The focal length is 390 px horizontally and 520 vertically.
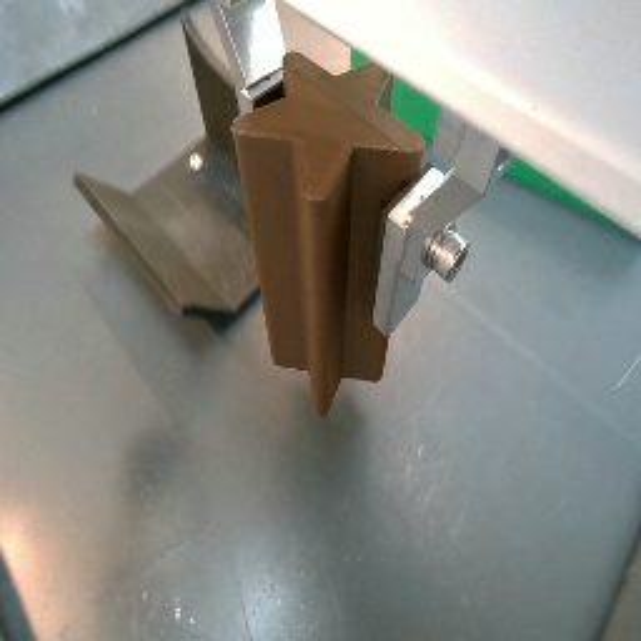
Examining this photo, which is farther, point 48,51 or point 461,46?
point 48,51

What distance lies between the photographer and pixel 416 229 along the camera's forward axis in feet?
0.339

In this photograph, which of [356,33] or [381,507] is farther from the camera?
[381,507]

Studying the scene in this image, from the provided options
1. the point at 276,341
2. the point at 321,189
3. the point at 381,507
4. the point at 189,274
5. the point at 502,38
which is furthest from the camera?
the point at 189,274

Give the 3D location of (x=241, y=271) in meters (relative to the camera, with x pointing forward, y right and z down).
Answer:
(0.246, -0.045, -0.023)

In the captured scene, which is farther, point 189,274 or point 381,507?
point 189,274

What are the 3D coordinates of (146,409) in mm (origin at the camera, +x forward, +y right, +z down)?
(215, -92, 37)

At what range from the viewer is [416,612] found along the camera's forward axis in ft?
0.551

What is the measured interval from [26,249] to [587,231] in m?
0.386

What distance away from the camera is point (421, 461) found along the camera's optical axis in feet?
0.644

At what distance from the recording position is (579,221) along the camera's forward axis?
263 mm

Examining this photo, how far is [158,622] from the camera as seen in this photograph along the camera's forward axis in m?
0.170

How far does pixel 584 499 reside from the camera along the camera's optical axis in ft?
0.606

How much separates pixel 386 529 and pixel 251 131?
144 millimetres

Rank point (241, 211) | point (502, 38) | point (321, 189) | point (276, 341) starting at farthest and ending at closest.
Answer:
point (241, 211) → point (276, 341) → point (321, 189) → point (502, 38)

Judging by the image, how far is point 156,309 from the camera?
24.6 centimetres

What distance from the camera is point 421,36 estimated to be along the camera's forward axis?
0.076 metres

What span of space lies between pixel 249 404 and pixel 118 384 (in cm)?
7.7

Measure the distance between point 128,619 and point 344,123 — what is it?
0.586 feet

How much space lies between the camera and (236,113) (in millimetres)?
260

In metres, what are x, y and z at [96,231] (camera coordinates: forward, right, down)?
(0.278, -0.155, -0.048)

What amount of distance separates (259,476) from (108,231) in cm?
17.9

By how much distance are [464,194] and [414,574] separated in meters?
0.134
